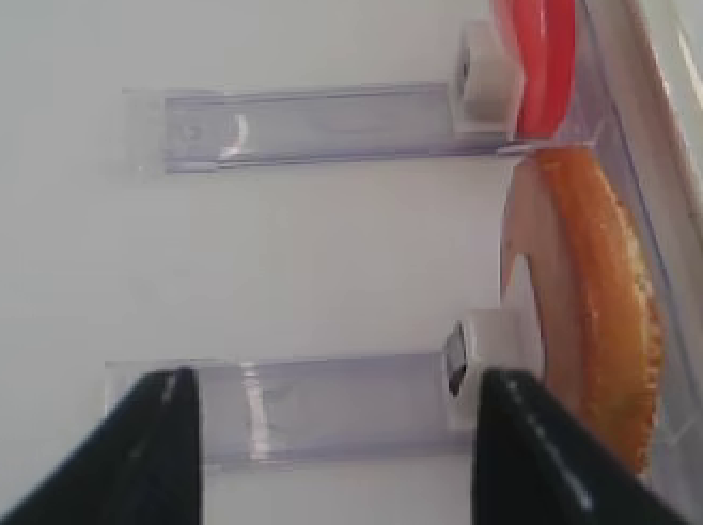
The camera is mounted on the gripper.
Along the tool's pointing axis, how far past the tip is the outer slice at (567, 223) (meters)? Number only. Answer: 0.135
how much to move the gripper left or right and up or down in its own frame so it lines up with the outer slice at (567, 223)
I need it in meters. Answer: right 0.060 and down 0.037
